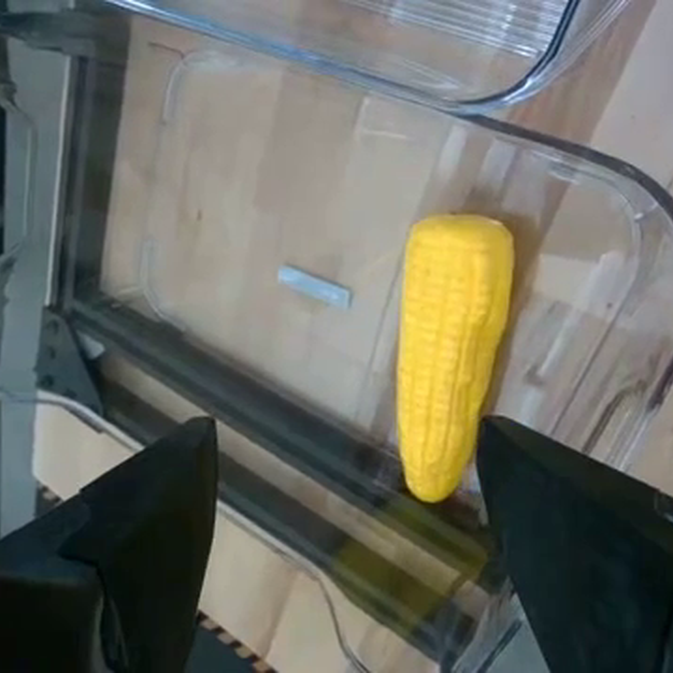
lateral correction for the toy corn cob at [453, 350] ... Right.
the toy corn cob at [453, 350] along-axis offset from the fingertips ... 4.8 inches.
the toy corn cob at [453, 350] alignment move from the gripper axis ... Right 2.0 inches / down 1.1 inches.
